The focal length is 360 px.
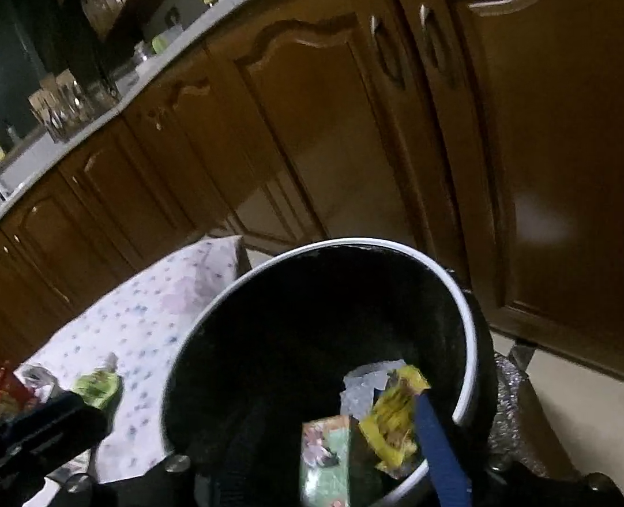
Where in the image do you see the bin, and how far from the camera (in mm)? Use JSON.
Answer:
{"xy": [466, 346], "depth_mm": 154}

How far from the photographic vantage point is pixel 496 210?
18.79 inches

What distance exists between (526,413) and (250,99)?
2.448 ft

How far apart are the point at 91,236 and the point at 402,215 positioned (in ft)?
4.347

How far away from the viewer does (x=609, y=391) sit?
0.461 m

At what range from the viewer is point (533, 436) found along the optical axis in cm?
33.8

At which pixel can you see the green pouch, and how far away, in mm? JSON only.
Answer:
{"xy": [97, 389], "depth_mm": 277}

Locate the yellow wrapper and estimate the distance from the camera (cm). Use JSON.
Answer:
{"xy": [394, 415], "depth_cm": 21.2}

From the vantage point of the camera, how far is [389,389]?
0.230m

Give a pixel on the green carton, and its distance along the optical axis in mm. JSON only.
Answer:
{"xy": [325, 467], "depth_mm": 236}

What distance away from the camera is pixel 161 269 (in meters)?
0.434

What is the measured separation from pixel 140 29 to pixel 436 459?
2.542 meters

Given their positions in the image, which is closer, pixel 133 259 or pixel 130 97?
pixel 130 97

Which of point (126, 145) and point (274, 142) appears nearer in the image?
point (274, 142)

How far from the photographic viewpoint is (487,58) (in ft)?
1.097

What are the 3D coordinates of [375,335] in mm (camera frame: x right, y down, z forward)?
(55, 70, 296)

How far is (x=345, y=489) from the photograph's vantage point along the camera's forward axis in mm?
213

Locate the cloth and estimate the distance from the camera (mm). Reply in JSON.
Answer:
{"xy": [155, 323], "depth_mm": 333}

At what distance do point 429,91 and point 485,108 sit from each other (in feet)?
0.263

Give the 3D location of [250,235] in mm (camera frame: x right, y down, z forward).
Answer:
(-214, -67, 1230)

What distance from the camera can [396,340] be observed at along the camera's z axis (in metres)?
0.289

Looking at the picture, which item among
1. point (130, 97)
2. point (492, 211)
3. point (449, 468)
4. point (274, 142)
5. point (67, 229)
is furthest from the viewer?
point (67, 229)
